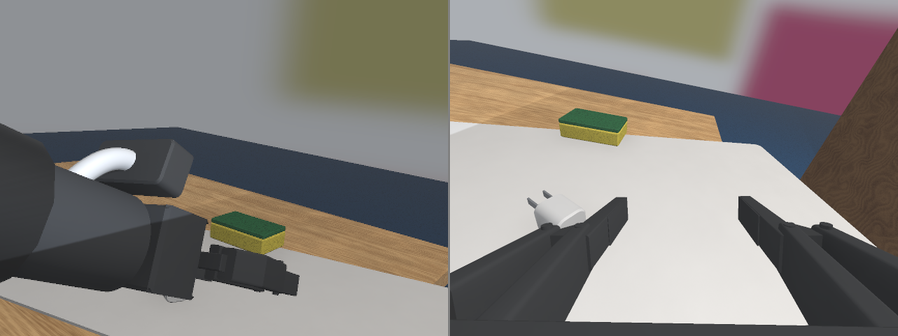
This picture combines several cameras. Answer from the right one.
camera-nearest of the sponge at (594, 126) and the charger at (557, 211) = The charger
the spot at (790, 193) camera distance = 28 centimeters
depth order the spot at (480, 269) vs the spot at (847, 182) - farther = The spot at (847, 182)
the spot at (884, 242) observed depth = 37 centimeters
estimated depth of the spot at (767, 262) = 18 centimeters
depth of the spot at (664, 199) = 23 centimeters
